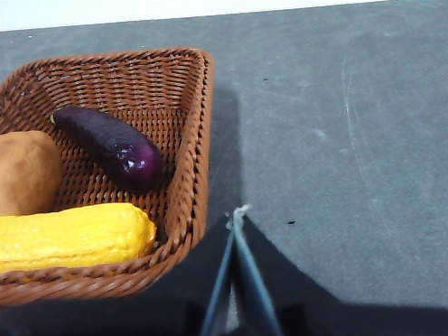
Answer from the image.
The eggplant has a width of 0.038 meters.
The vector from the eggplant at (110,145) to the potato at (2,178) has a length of 0.074 meters.
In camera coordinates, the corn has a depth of 0.217 meters.
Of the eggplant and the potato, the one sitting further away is the eggplant.
